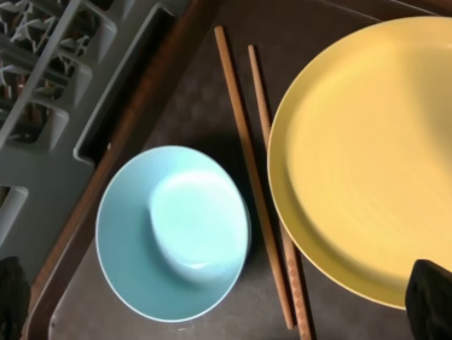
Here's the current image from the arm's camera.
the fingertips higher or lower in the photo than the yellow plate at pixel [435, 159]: Lower
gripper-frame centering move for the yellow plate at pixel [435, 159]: Right: 0.148 m / down: 0.043 m
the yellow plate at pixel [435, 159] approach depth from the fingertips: 0.163 m
